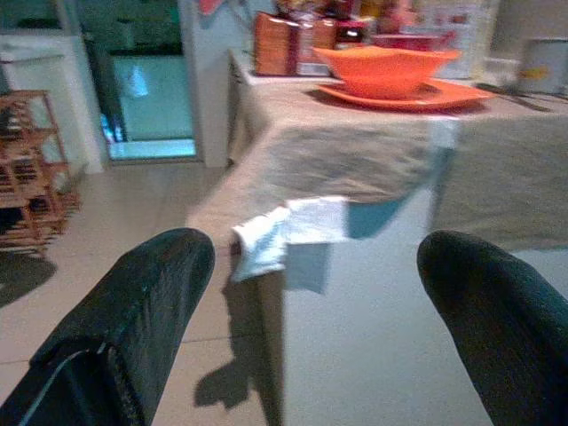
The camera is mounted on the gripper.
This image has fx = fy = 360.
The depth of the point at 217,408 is 85.1cm.
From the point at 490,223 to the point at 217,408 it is 72.9cm.
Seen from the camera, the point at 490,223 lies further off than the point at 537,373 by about 41.6cm.
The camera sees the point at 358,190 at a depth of 40.1cm.
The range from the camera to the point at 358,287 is 49.4cm.
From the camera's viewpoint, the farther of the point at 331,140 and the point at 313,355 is the point at 313,355.
